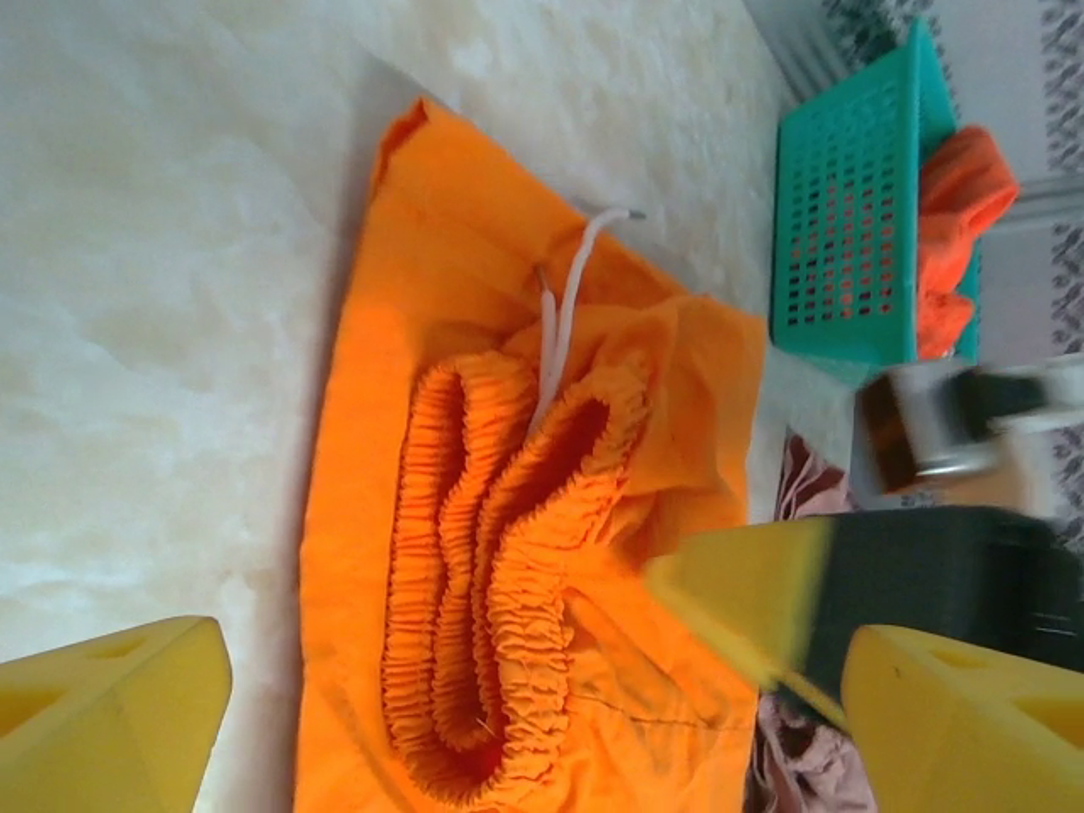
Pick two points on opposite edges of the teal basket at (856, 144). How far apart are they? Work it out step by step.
Physical size ≈ 21.3 cm
Edge pixels: (827, 359), (880, 60)
Apparent size = √((880 − 827)² + (359 − 60)²) = 304 px
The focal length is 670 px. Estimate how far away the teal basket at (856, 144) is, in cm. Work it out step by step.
Distance from the camera = focal length × physical size / apparent size = 670 × 21.3 / 304 = 46.9 cm
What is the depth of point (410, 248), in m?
0.23
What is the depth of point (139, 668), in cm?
7.5
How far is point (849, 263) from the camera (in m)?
0.47
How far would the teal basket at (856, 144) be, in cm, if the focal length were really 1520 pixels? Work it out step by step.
Distance from the camera = focal length × physical size / apparent size = 1520 × 21.3 / 304 = 106.5 cm
